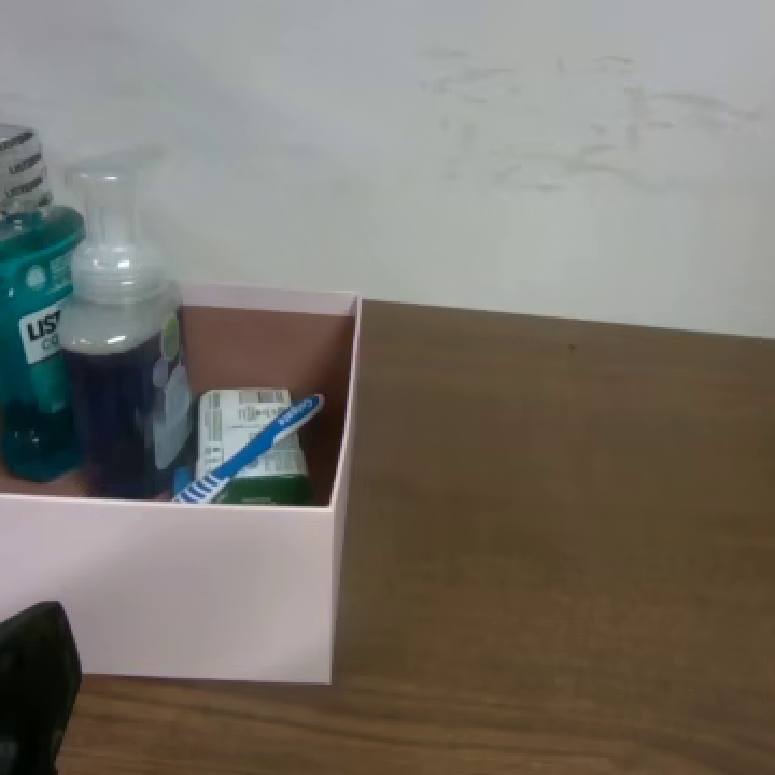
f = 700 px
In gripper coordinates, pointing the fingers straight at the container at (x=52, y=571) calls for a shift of 0.128 meters left and 0.091 meters down.
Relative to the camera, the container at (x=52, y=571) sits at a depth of 0.246 meters.
